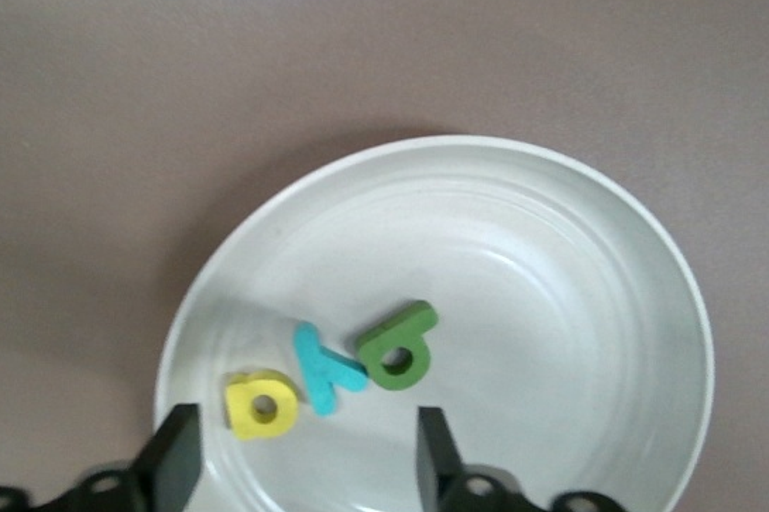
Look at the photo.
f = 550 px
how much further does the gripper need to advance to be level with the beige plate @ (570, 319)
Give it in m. 0.046 metres
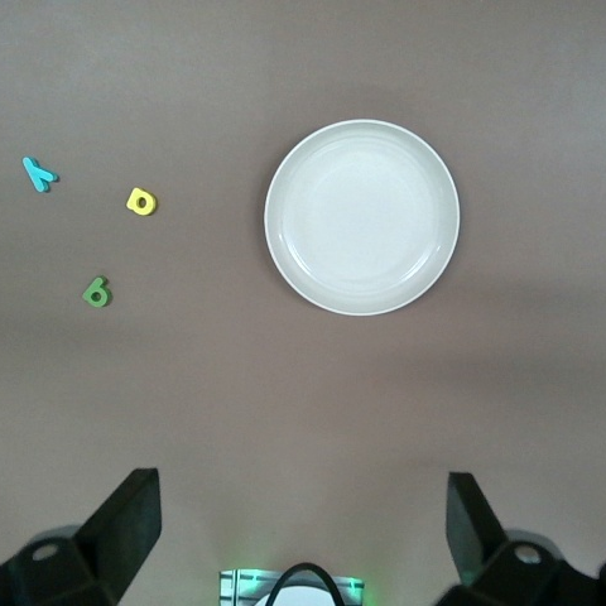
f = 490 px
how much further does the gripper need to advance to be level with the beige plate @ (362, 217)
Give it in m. 0.366 metres
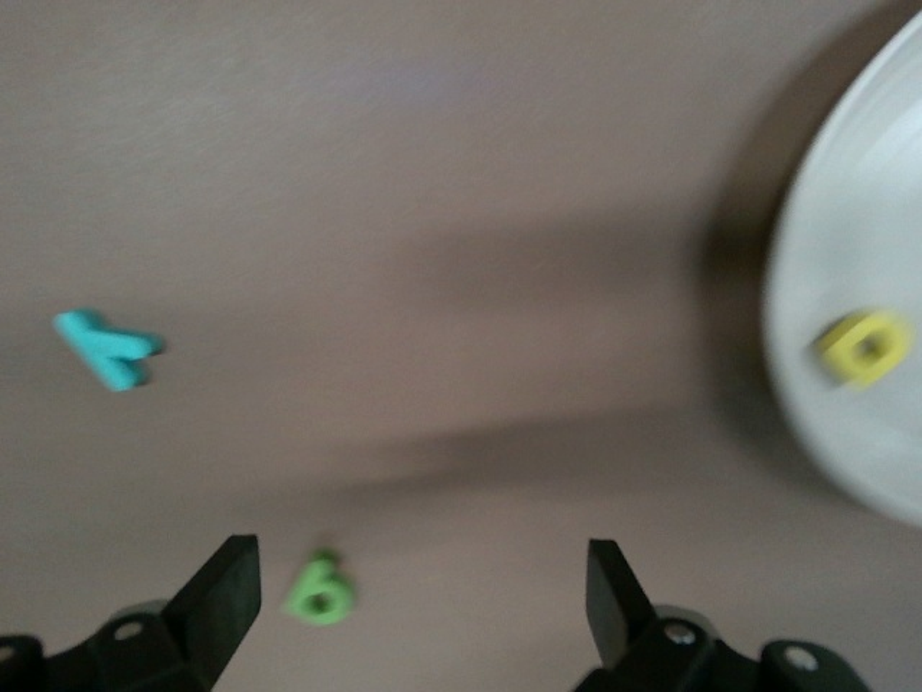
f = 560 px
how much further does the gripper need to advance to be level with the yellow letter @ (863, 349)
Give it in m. 0.044 metres
